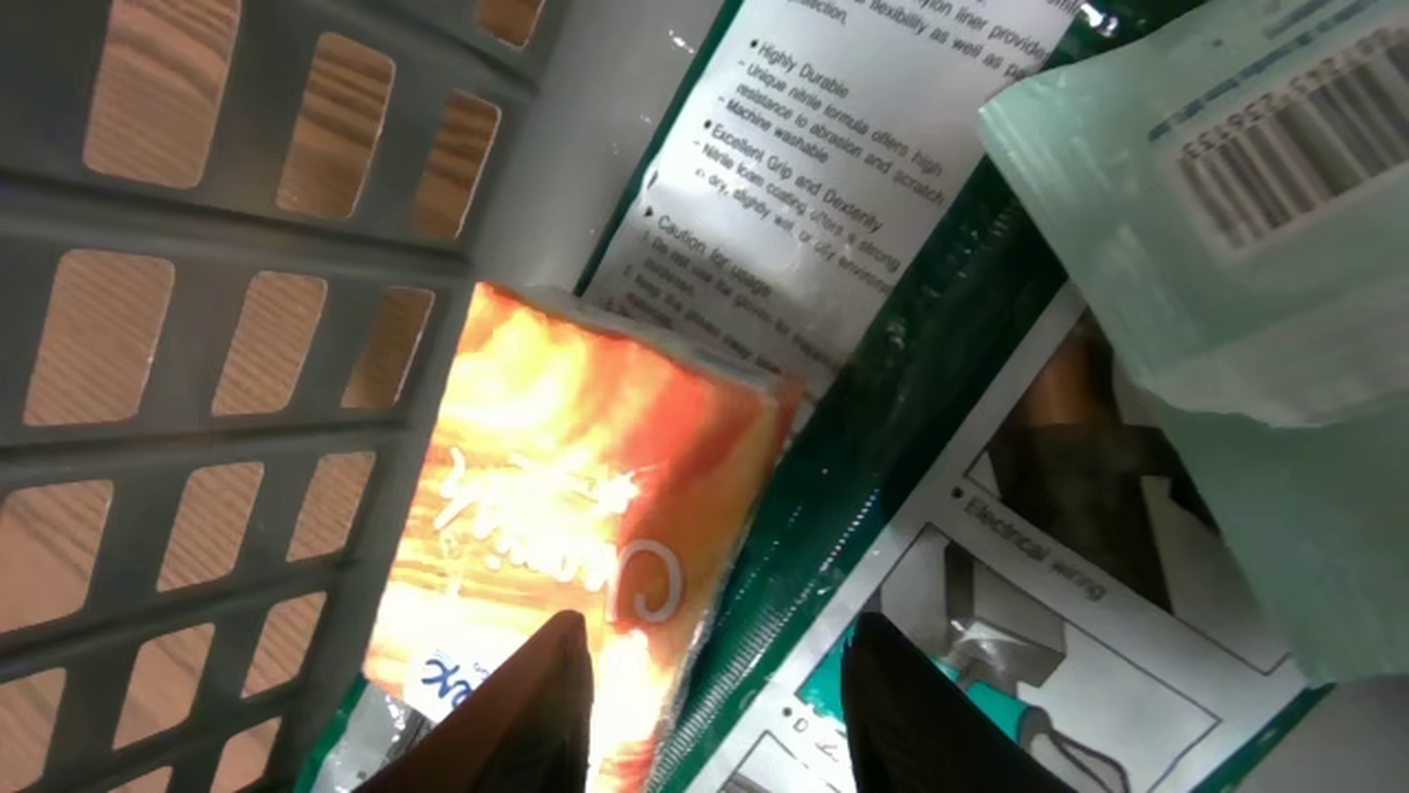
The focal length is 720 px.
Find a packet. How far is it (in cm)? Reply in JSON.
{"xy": [608, 432], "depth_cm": 10.4}
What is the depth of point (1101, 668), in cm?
10.7
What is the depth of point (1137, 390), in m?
0.101
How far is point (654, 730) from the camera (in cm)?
10.9
